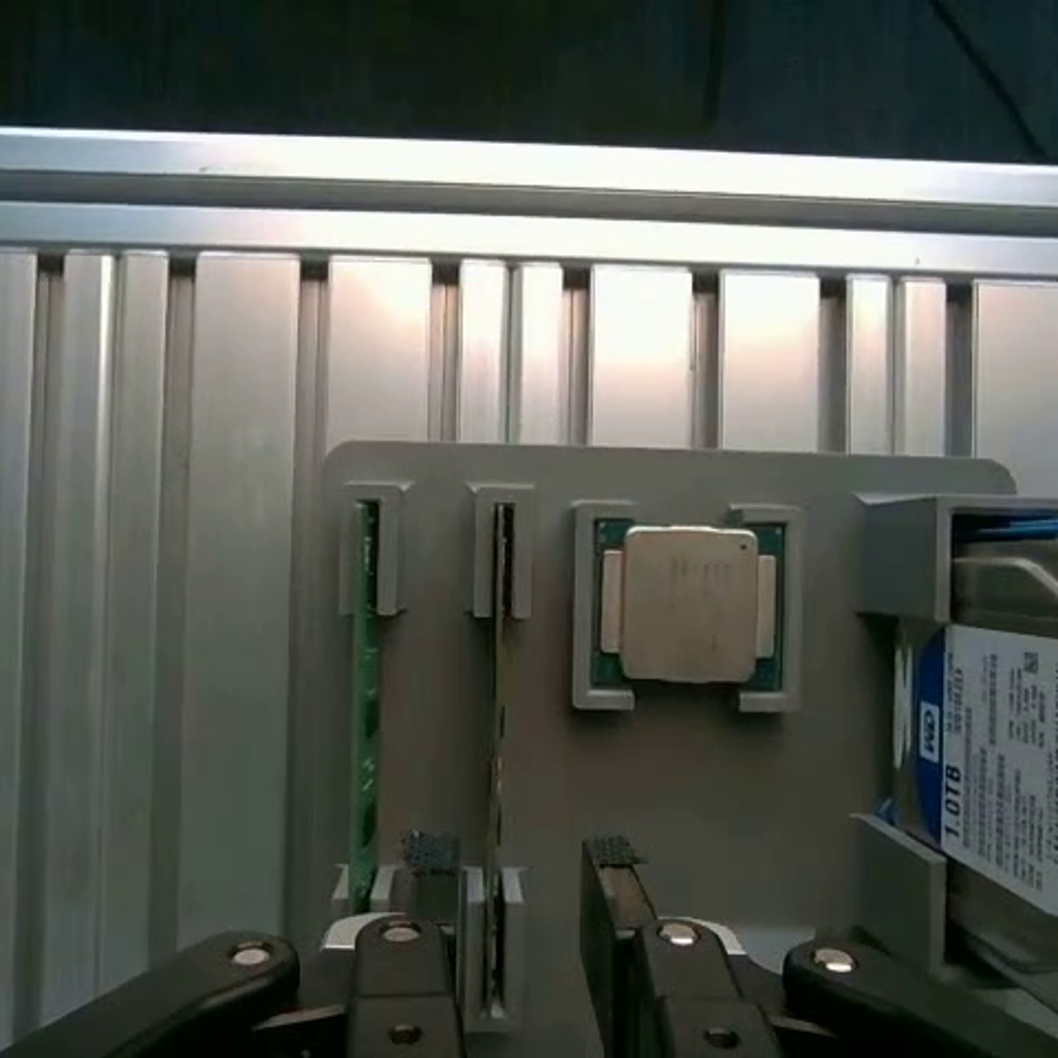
How far off is the square silver processor from whoever took this picture? approximately 24.2 centimetres
How much jaw opening does the square silver processor require? approximately 3.8 centimetres
